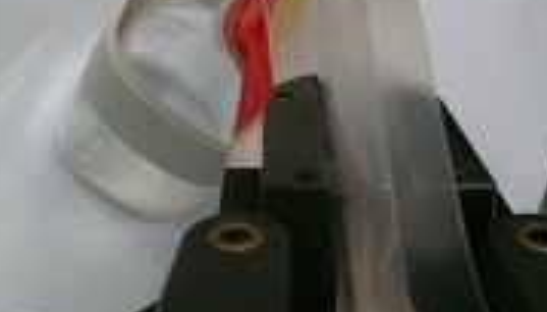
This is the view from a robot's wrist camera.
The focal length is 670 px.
- the spot at pixel (65,65) distance from viewpoint: 0.305 metres
- the spot at pixel (123,22) depth: 0.217 metres
- the spot at pixel (25,237) depth estimate: 0.277 metres
- the spot at pixel (32,230) depth value: 0.279 metres
- the spot at pixel (10,68) camera distance: 0.294 metres
- depth of the spot at pixel (84,160): 0.287 metres
- the spot at pixel (10,178) range from camera: 0.281 metres
